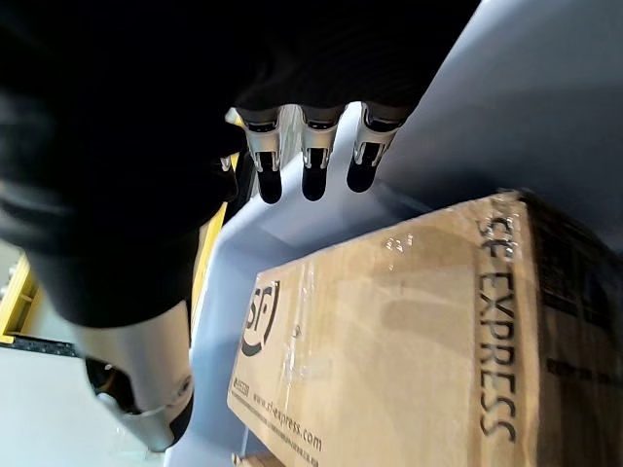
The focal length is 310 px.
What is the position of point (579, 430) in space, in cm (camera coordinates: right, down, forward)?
(7.6, 4.9, 8.1)

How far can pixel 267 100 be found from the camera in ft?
0.283

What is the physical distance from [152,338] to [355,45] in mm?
86

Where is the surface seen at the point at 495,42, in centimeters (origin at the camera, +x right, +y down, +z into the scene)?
(6.7, -7.0, 10.3)

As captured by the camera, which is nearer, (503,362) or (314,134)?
(503,362)

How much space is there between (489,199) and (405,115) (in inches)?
1.57

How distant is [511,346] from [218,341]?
0.325m

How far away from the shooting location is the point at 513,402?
0.272 ft

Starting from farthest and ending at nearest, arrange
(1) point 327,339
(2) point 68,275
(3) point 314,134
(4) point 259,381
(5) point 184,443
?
(5) point 184,443 > (4) point 259,381 > (1) point 327,339 > (3) point 314,134 > (2) point 68,275

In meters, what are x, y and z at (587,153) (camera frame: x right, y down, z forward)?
(0.116, -0.038, 0.121)

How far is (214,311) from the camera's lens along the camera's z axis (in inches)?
14.19

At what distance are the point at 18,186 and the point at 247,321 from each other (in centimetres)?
23.0

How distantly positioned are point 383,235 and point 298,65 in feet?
0.302

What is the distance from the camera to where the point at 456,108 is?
127 millimetres

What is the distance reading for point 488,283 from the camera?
0.097 metres

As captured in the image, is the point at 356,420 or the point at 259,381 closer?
the point at 356,420

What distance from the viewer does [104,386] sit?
9.1 cm

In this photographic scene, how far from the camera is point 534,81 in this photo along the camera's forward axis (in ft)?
0.356

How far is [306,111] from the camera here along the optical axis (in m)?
0.113

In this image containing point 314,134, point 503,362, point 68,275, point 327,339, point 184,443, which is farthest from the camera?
point 184,443

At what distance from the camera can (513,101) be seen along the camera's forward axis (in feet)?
0.383

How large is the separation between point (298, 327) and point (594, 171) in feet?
0.530

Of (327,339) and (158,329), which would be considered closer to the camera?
(158,329)
